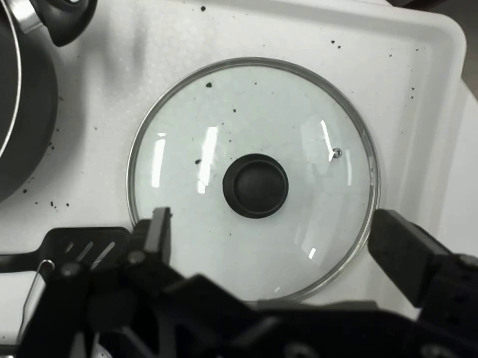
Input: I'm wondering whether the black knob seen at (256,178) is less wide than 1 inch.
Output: no
